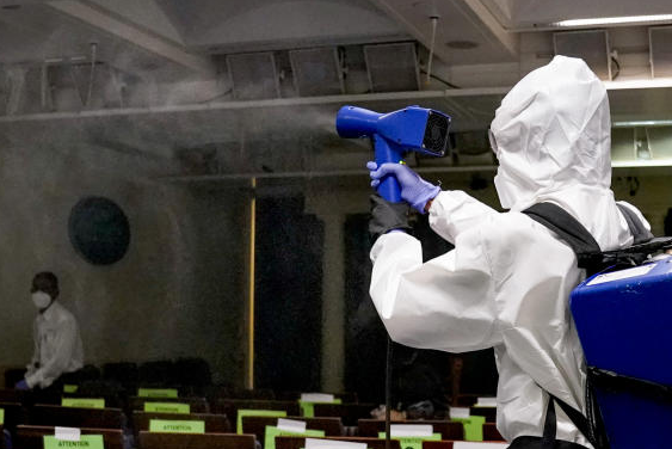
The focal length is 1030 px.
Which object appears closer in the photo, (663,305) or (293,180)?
(663,305)

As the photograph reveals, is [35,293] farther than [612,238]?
Yes

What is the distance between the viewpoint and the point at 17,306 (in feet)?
29.0

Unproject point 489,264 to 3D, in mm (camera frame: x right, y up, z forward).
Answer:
(270, -71, 1823)

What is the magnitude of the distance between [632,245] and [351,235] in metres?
8.61

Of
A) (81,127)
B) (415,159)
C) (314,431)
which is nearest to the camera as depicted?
(314,431)

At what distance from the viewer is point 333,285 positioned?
416 inches

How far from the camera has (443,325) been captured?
6.11ft

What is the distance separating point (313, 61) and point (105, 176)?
10.6 ft

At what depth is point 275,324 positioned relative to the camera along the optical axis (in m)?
9.65

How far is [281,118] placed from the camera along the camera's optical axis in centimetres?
744

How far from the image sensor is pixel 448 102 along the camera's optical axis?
21.9 feet

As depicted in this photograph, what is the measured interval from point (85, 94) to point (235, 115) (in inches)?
42.0

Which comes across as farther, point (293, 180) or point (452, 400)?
point (293, 180)

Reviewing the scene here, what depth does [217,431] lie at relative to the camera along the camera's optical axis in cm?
410

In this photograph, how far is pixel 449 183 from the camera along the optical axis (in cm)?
1017

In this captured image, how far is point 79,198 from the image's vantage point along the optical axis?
9.07 meters

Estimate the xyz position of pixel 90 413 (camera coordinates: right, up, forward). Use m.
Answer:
(-1.09, -0.84, 4.49)

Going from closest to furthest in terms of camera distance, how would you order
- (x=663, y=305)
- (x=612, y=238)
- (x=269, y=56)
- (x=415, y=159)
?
(x=663, y=305) → (x=612, y=238) → (x=269, y=56) → (x=415, y=159)

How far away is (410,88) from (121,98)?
2.10 meters

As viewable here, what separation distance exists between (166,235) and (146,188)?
1.59ft

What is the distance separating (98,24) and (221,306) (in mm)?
4008

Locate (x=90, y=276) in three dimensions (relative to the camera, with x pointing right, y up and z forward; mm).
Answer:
(-2242, -472, 9265)
